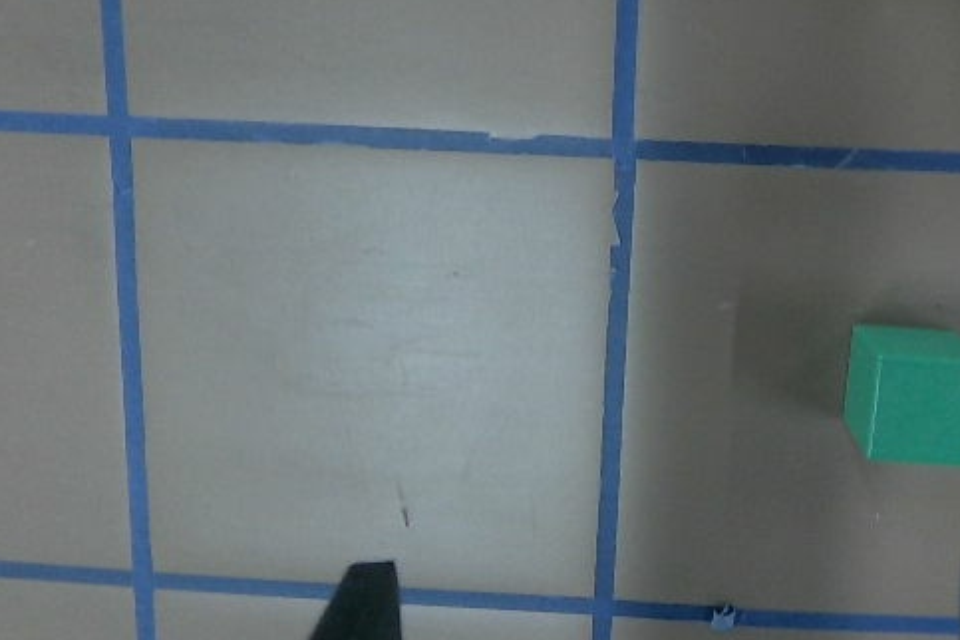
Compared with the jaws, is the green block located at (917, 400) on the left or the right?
right
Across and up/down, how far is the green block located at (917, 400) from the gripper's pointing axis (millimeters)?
right by 125 mm / down by 36 mm
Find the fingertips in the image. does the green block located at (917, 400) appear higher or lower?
higher
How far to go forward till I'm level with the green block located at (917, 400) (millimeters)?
239 mm
